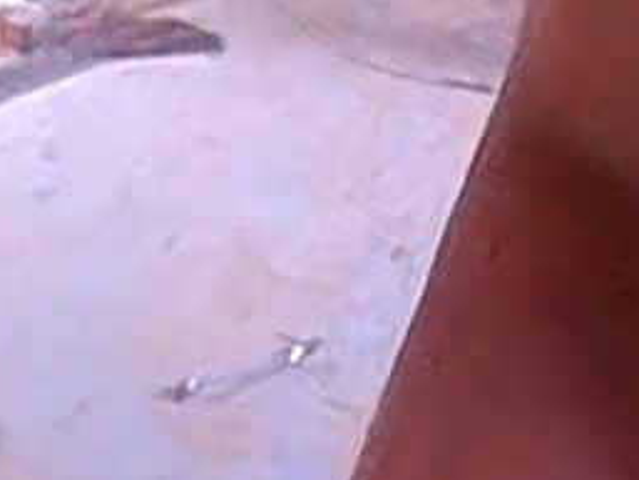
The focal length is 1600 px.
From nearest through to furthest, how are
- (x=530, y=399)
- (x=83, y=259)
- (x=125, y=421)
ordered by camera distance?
1. (x=530, y=399)
2. (x=125, y=421)
3. (x=83, y=259)

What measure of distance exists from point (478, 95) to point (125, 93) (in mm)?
597

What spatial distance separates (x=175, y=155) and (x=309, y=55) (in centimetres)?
43.7

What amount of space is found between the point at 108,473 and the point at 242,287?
531mm

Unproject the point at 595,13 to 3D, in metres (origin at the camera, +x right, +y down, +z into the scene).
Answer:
(0.057, -0.046, 0.335)

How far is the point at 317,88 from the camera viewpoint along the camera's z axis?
9.023 feet

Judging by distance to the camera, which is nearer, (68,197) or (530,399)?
(530,399)

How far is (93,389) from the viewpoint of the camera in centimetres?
189.5

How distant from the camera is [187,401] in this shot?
6.110 ft

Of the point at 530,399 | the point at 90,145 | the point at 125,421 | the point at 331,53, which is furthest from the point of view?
the point at 331,53

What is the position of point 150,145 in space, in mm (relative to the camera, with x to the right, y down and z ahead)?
(-271, -152, 2561)

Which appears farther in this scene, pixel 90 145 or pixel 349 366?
pixel 90 145

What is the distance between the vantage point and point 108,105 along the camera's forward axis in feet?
8.778

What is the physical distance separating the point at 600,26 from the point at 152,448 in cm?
150.4

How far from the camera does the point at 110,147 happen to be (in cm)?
254.9

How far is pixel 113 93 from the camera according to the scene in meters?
2.730

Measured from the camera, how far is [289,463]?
173.5 centimetres

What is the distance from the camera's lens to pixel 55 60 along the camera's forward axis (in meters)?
2.861

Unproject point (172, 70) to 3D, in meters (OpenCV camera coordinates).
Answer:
(-0.259, -0.298, 2.825)

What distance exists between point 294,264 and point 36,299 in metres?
0.371

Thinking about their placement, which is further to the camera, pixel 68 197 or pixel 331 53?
pixel 331 53

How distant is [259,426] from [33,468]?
0.852 ft

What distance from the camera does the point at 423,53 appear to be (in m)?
2.834
